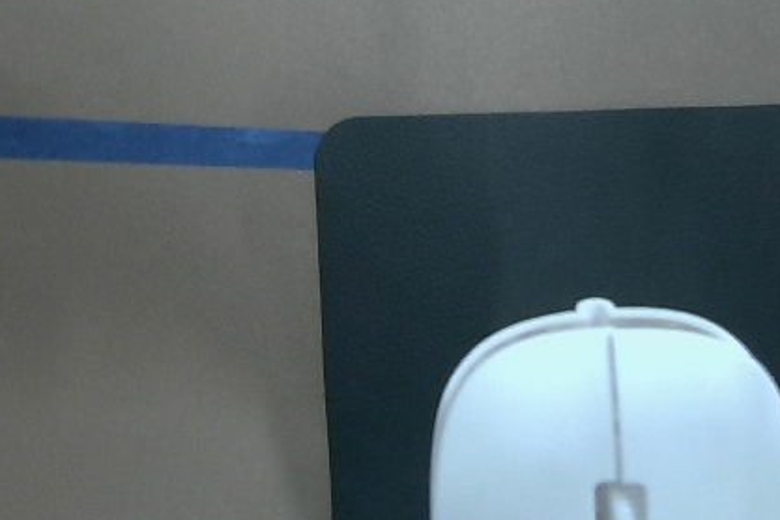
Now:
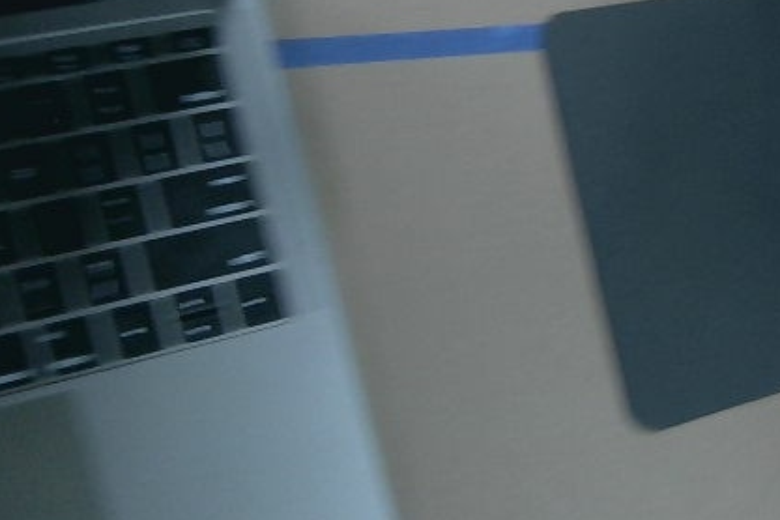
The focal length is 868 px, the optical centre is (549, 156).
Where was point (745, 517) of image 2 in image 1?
out of view
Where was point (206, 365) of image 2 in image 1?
out of view
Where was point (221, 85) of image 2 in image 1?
out of view
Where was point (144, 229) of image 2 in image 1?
out of view
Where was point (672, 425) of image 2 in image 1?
out of view
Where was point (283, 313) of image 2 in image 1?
out of view
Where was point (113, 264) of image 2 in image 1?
out of view
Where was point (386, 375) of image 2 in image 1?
out of view
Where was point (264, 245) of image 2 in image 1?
out of view
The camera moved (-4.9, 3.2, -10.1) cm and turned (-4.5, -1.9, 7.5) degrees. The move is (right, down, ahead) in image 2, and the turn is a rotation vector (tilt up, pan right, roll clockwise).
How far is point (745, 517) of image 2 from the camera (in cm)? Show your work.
In image 1: out of view, so can't triangulate
Depth by eye ≈ 34.0 cm
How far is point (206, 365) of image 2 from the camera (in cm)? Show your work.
In image 1: out of view, so can't triangulate
Depth by eye ≈ 27.8 cm
